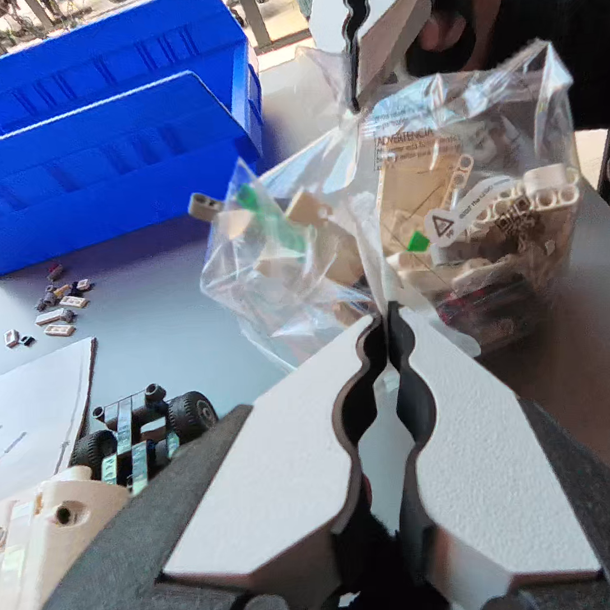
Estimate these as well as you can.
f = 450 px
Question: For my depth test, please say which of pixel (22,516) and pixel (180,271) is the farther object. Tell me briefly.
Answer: That would be pixel (180,271).

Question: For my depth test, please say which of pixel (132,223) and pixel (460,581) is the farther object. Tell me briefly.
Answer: That would be pixel (132,223).

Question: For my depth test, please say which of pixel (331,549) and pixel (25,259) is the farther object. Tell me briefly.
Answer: That would be pixel (25,259).

